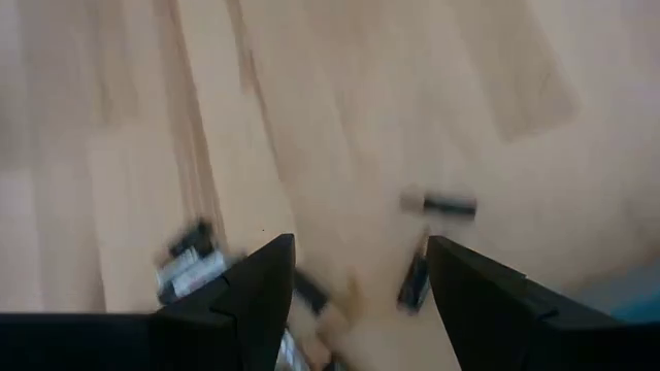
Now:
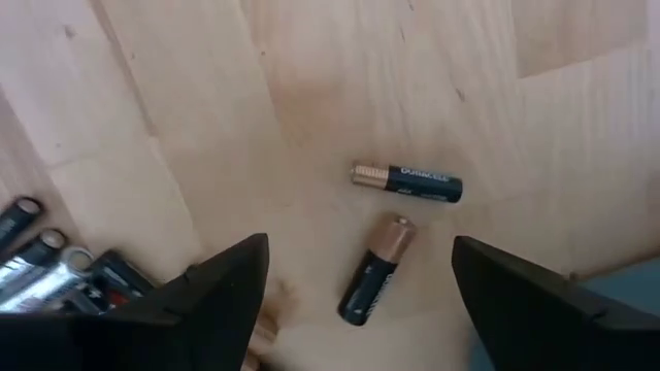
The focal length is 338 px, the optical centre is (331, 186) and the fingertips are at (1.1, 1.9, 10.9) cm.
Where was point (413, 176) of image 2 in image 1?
[441, 198]
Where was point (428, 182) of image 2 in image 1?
[451, 203]
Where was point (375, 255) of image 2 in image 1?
[421, 258]
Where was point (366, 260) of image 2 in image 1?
[414, 263]
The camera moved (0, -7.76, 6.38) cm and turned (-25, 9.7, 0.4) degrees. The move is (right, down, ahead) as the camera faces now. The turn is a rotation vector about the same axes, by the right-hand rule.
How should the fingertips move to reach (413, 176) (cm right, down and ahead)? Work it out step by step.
In image 1: (441, 198)
Lens distortion: small
Corrected for the turn = (441, 198) rotated by (25, -9.7, -0.4) degrees = (386, 45)
Shift in y = 45 - 176 = -131 px
Pixels from centre = 45 - 186 = -141 px
Depth = (focal length * move down - pixels from centre * move ahead) / shift = (338 * (-7.76) - (-141) * 6.38) / (-131) = (-2622.88 - (-899.58)) / (-131) = -1723.3 / (-131) = 13.2 cm
Right of the camera = (x - centre x) * depth / focal length = (413 - 331) * 13.2 / 338 = 3.2 cm
Down from the camera = (y - centre y) * depth / focal length = (176 - 186) * 13.2 / 338 = -0.4 cm
From the fingertips = (right, down, depth) - fingertips = (3.2, -0.4, 13.2) - (1.1, 1.9, 10.9) = (2.1, -2.3, 2.3) cm
Is that point where the fingertips would close? no
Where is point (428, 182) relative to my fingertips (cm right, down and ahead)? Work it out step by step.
In image 1: (451, 203)
Lens distortion: small
Corrected for the turn = (451, 203) rotated by (25, -9.7, -0.4) degrees = (395, 50)
Shift in y = 50 - 182 = -132 px
Pixels from centre = 50 - 186 = -136 px
Depth = (focal length * move down - pixels from centre * move ahead) / shift = (338 * (-7.76) - (-136) * 6.38) / (-132) = (-2622.88 - (-867.68)) / (-132) = -1755.2 / (-132) = 13.3 cm
Right of the camera = (x - centre x) * depth / focal length = (428 - 331) * 13.3 / 338 = 3.8 cm
Down from the camera = (y - centre y) * depth / focal length = (182 - 186) * 13.3 / 338 = -0.2 cm
From the fingertips = (right, down, depth) - fingertips = (3.8, -0.2, 13.3) - (1.1, 1.9, 10.9) = (2.7, -2.1, 2.4) cm
Is that point where the fingertips would close? no
